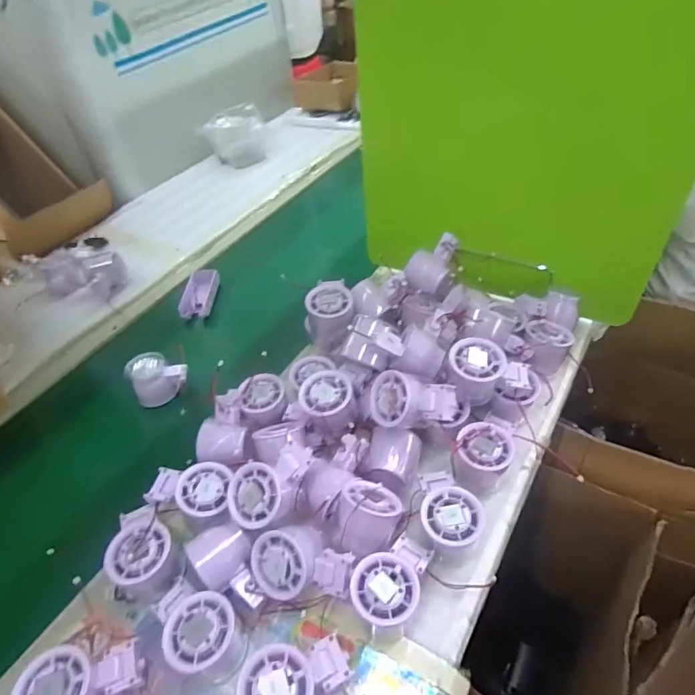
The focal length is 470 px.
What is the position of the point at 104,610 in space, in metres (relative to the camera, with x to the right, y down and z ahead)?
(-0.234, 0.254, 0.456)

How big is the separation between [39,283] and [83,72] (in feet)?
1.420

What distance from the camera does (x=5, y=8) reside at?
841 mm

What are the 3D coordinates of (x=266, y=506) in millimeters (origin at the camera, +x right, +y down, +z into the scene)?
(-74, 146, 435)

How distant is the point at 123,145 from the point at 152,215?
0.179 m

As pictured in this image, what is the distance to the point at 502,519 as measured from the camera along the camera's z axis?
1.616 ft

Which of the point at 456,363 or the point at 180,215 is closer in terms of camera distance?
the point at 456,363

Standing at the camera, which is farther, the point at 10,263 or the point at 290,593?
the point at 10,263

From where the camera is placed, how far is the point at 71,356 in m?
0.740

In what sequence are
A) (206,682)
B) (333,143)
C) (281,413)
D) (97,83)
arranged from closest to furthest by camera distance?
(206,682) < (281,413) < (97,83) < (333,143)

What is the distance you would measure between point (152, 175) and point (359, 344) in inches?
33.32

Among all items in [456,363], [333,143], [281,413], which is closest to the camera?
[456,363]

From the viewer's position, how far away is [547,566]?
0.966 meters

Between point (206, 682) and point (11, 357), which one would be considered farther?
point (11, 357)

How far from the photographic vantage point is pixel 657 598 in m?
0.751

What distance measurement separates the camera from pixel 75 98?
3.124ft

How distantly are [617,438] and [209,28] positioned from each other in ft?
4.507

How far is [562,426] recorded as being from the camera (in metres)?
0.744

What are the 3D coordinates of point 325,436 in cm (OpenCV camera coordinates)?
(-2.5, 10.3, 54.5)

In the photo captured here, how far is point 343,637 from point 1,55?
1183 millimetres

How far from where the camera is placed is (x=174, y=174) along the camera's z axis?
1164 mm

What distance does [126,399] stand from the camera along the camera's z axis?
0.762 meters

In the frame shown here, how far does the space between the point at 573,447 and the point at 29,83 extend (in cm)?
121.4
